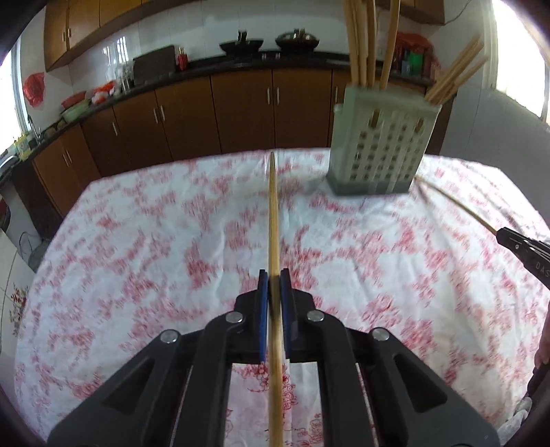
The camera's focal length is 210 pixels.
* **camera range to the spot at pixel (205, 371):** 4.8cm
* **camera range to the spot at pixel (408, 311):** 15.0cm
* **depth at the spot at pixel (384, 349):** 5.5cm
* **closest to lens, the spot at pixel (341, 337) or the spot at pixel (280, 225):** the spot at pixel (341, 337)
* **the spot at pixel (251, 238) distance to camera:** 21.8cm
